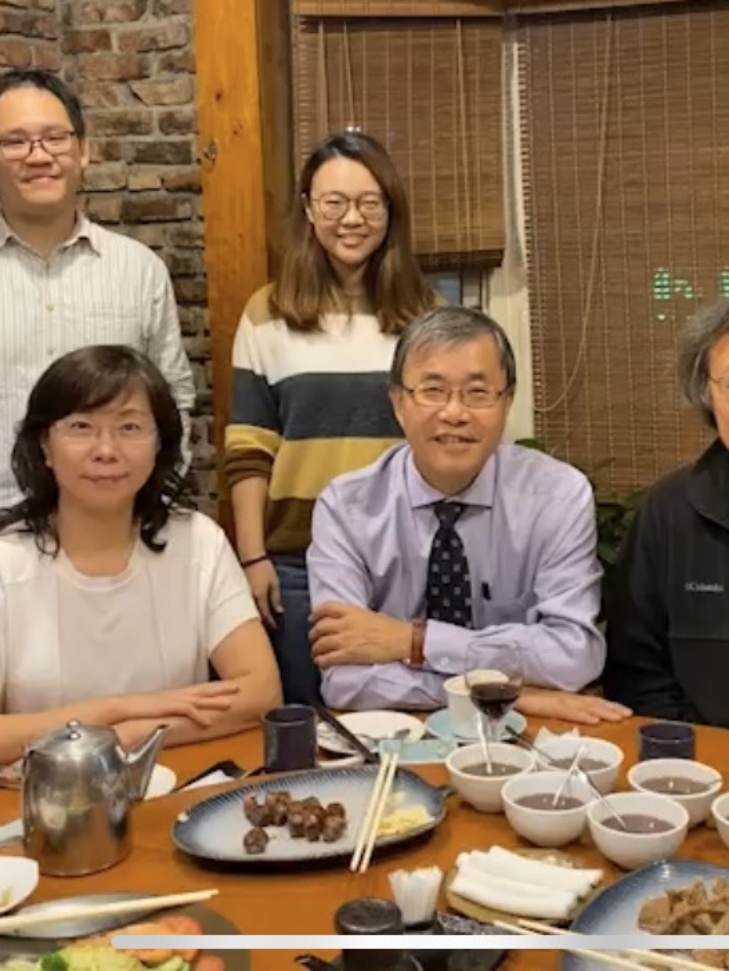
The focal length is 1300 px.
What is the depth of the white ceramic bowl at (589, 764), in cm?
167.2
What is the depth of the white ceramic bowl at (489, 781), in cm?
163.3
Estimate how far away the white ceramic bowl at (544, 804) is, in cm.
151.1
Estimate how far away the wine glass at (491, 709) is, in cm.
178.0
